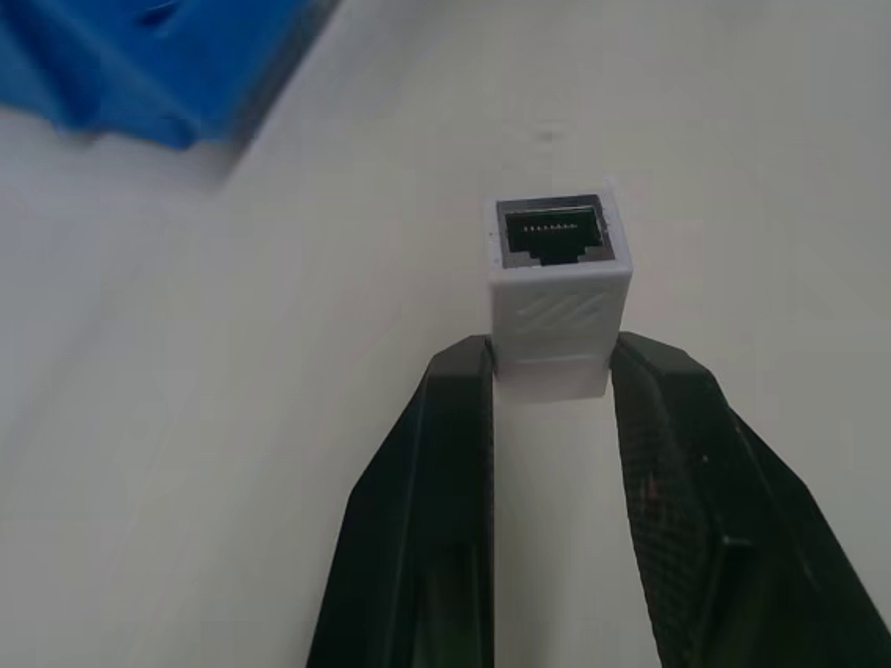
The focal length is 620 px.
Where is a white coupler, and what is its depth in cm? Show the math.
Pixel: (554, 283)
Edge pixels: (492, 295), (626, 291)
Apparent size = sqrt((626 - 492)^2 + (295 - 291)^2) = 134 px
Physical size ≈ 1.9 cm
Depth = focal length * physical size / apparent size = 620 * 1.9 / 134 = 8.8 cm
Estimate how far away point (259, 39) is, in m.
0.197
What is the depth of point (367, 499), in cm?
6.5
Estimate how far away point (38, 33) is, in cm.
17.4
